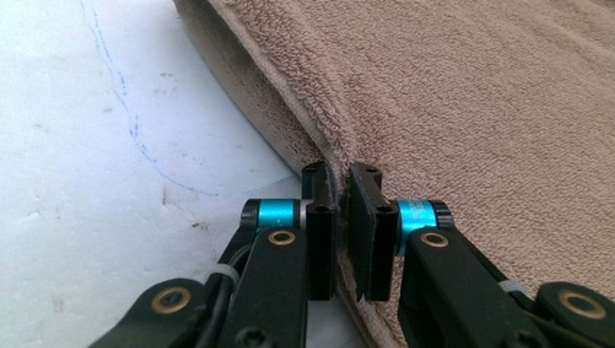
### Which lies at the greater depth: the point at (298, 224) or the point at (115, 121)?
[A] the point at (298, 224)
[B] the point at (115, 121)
B

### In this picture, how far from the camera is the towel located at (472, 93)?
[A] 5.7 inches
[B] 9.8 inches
A

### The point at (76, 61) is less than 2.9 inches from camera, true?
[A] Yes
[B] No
B

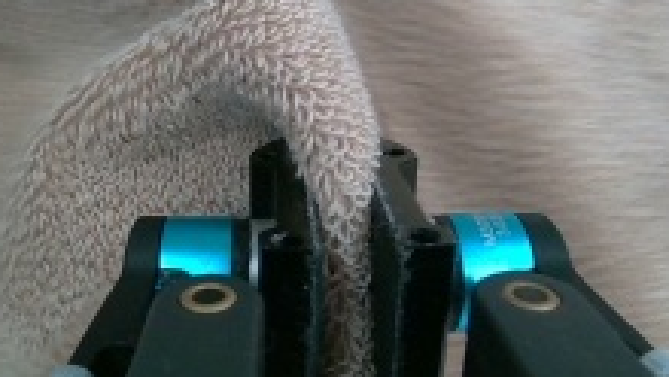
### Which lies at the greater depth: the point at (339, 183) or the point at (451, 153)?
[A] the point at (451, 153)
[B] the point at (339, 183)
A

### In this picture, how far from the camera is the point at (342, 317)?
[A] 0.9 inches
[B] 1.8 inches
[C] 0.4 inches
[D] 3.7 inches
D

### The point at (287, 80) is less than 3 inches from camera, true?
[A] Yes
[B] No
B

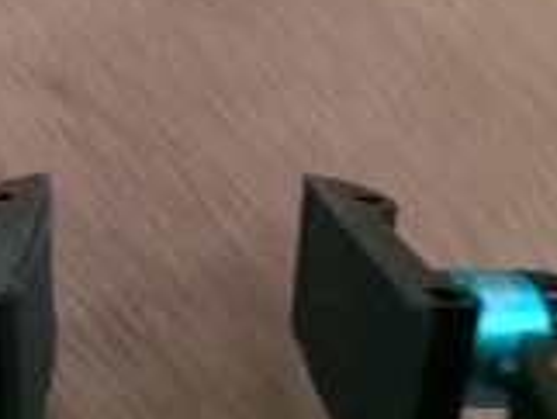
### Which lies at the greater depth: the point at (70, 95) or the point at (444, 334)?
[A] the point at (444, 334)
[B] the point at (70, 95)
B

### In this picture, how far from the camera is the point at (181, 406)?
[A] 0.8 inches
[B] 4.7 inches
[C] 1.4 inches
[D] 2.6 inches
B

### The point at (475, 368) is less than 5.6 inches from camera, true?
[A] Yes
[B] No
A

